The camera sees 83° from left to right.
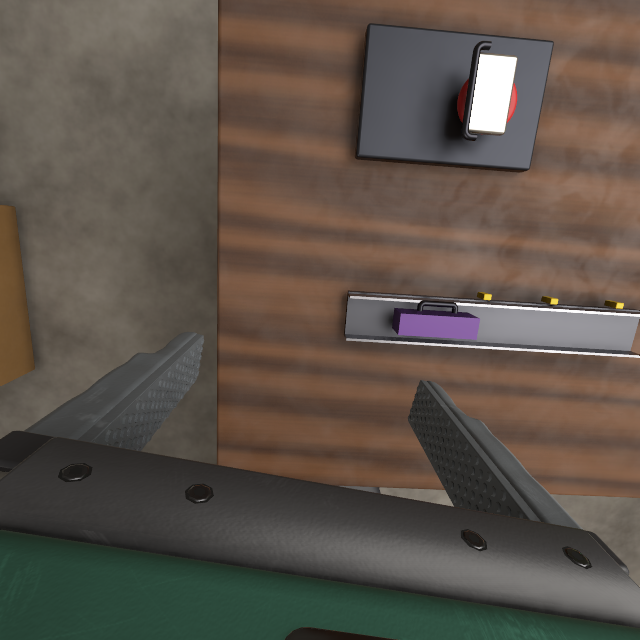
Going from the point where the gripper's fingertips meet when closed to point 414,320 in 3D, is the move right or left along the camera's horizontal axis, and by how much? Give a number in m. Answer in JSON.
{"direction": "right", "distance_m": 0.099}

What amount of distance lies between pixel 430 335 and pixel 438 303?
3.3 centimetres

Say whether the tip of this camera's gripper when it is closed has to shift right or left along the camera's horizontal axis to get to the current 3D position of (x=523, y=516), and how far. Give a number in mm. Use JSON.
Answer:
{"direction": "right", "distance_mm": 60}

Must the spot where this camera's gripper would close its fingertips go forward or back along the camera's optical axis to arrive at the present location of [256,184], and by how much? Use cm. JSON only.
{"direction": "forward", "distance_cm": 17.4}

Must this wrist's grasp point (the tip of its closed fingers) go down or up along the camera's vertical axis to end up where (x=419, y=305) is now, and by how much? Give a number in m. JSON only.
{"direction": "up", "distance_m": 0.045}

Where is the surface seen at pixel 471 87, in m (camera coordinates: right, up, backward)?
(0.125, 0.191, -0.294)

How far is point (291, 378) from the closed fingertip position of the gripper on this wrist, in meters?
0.227

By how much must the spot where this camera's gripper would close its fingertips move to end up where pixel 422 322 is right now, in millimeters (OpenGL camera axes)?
(107, 28, -172)

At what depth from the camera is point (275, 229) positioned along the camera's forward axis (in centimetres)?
36.7

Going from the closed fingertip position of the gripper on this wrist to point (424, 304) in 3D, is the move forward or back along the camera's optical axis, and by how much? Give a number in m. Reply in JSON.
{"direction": "forward", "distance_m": 0.177}

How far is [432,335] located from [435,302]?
33 mm

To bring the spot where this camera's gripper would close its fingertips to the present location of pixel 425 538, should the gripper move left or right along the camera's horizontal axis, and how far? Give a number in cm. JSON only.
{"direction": "right", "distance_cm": 2.4}

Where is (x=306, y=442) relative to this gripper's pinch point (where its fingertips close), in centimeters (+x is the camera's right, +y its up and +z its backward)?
(-1.1, -11.5, -24.2)

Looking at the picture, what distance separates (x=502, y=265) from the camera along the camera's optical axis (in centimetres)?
38.3

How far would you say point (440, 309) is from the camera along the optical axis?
1.252ft

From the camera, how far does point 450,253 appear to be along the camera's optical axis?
1.241 feet

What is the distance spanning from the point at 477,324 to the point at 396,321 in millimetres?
79

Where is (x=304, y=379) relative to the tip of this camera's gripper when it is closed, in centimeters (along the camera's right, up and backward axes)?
(-1.2, -3.7, -22.4)

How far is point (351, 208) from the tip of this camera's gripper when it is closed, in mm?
235

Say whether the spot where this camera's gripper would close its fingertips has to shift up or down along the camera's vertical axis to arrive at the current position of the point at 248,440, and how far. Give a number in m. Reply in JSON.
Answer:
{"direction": "down", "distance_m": 0.112}
